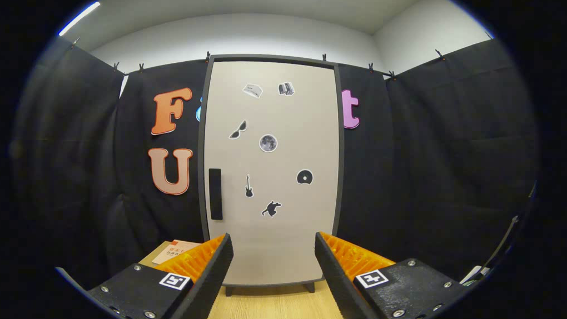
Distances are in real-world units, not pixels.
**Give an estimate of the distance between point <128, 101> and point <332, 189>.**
1430 mm

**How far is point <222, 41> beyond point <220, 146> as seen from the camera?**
605 mm

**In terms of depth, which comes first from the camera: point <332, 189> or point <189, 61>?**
point <332, 189>

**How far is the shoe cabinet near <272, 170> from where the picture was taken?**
451 mm

